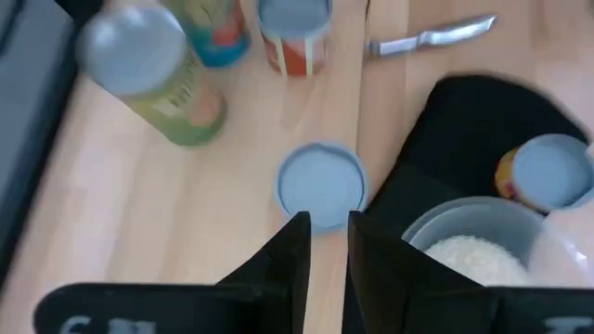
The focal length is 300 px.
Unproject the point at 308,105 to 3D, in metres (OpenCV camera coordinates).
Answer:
(0.008, -0.061, 0.283)

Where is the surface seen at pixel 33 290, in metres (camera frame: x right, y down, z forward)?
(-0.265, 0.120, 0.296)

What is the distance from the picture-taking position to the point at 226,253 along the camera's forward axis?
0.253m

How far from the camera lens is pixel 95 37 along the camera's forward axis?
0.647ft

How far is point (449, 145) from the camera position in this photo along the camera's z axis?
0.294m

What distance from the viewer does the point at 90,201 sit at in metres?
0.318

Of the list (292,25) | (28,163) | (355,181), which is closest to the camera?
(292,25)

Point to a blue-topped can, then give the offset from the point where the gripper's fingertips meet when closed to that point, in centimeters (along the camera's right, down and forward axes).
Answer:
(319, 186), offset (0.7, -0.5, 15.1)

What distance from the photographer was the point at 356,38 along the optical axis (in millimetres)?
298

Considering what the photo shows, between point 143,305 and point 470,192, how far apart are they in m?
0.306

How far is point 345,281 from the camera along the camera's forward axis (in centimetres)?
24.3

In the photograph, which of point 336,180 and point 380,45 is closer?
point 336,180

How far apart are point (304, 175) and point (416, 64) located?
7.59 inches

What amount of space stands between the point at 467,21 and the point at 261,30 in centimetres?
24.9

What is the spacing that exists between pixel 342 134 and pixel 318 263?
11.6cm

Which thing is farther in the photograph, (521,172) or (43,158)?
(43,158)

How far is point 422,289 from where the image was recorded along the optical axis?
0.056m

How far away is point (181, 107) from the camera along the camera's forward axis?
222 mm
